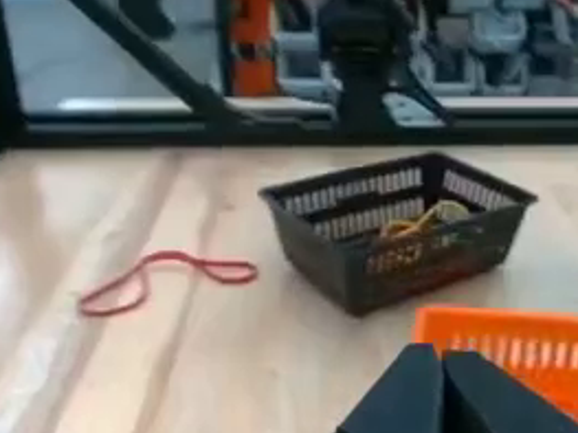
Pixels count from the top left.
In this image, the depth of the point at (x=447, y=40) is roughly 2.30 meters.
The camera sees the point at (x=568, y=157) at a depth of 0.68 meters.
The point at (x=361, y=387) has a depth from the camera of 0.37 meters.
